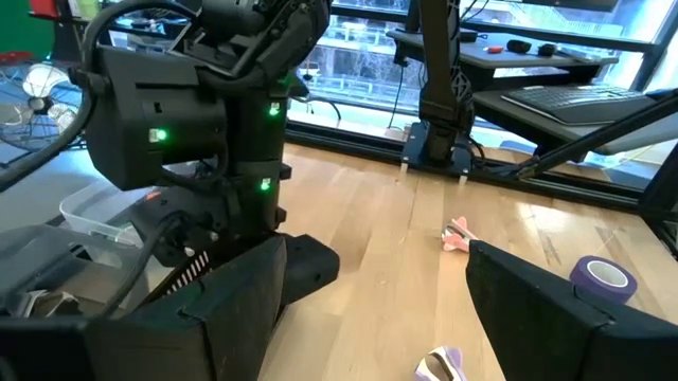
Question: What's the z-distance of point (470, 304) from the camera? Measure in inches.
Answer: 15.1 inches, roughly.

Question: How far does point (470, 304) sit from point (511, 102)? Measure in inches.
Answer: They're about 24.5 inches apart.

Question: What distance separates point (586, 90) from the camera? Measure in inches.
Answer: About 36.2 inches.

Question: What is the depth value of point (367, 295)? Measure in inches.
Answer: About 15.1 inches from the camera.

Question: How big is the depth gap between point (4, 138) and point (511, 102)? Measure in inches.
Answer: Looks like 48.6 inches.

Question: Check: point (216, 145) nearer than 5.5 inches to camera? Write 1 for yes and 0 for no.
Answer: 0

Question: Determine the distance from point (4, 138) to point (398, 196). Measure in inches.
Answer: Roughly 103.7 inches.

